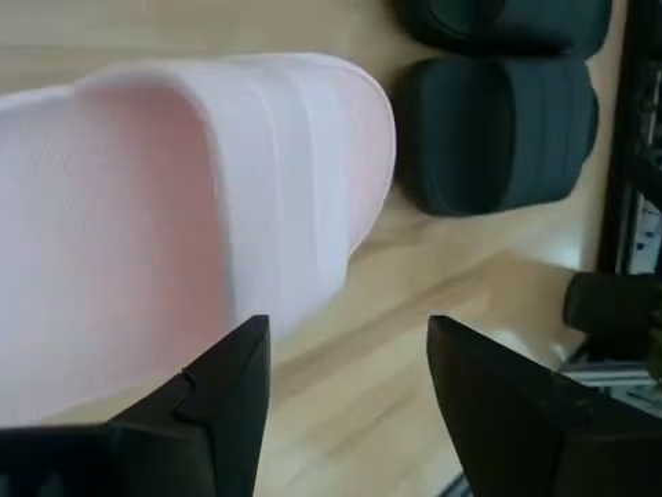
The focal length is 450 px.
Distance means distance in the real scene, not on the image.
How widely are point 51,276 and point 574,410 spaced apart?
141 millimetres

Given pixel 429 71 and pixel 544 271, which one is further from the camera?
pixel 544 271

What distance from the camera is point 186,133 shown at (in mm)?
113

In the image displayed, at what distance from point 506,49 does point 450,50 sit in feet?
0.099

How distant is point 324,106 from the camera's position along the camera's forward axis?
0.142m

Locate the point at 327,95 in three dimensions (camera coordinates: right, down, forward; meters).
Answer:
(-0.001, -0.049, 0.144)

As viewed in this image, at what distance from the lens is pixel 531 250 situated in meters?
0.405

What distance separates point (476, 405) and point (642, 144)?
22.18 inches

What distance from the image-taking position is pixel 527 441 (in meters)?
0.069

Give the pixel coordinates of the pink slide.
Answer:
[127,236]

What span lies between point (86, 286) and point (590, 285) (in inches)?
19.16

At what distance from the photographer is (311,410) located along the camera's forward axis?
23.2 cm

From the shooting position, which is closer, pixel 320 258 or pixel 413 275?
pixel 320 258

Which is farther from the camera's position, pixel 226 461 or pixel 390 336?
pixel 390 336

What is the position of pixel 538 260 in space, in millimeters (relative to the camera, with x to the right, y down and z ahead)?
(190, 11, 418)

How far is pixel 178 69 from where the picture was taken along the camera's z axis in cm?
10.6

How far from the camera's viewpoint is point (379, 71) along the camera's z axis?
9.05 inches

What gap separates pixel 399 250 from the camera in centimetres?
26.5
